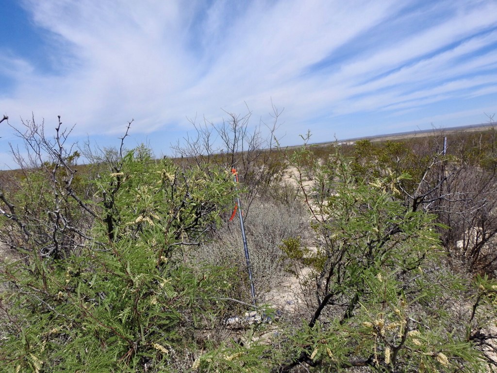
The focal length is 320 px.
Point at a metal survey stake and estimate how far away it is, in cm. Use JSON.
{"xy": [243, 233], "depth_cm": 271.9}
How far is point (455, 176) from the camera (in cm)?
338.7
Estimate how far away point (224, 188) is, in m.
1.860
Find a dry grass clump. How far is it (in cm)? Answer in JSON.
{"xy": [258, 244], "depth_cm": 350.4}
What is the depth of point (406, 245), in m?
1.411
